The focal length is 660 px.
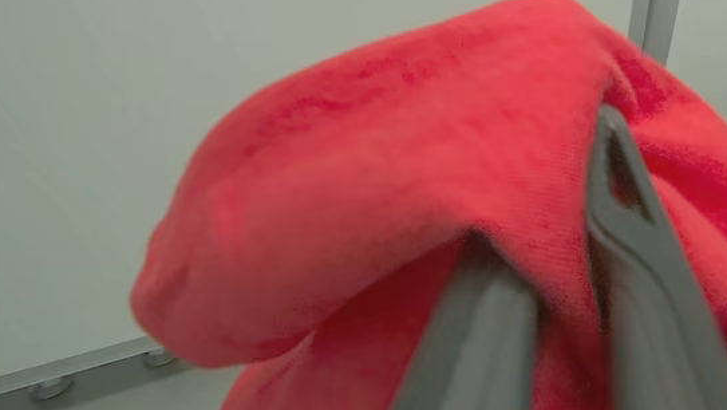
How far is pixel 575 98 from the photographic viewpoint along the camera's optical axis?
0.292 ft

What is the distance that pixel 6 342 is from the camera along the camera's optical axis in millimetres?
709

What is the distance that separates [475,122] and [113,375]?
0.800m

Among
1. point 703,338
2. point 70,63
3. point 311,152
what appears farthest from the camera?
point 70,63

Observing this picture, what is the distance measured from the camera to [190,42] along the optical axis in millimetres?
604

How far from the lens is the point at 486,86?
0.092 metres

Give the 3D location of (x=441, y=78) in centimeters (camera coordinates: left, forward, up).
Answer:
(-1.1, 9.7, 1.9)

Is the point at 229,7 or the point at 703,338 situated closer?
the point at 703,338

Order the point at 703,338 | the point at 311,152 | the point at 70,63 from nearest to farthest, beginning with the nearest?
the point at 703,338
the point at 311,152
the point at 70,63

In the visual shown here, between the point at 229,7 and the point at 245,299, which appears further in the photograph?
the point at 229,7

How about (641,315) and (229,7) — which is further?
(229,7)

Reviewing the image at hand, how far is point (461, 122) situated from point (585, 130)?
1.7 centimetres

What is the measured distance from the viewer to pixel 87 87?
1.971 feet

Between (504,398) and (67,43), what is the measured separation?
0.584 meters

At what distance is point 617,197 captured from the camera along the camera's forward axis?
84mm

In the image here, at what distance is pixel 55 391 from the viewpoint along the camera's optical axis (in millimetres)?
806

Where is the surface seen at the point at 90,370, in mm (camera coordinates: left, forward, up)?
(276, 825, -168)

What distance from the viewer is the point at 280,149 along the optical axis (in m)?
0.104

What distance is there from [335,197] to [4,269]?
65.3cm

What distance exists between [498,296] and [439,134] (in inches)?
0.95

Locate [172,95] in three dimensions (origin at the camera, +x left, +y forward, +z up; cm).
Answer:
(16.1, 62.6, 9.8)

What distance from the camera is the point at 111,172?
25.48 inches

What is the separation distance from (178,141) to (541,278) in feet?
1.990
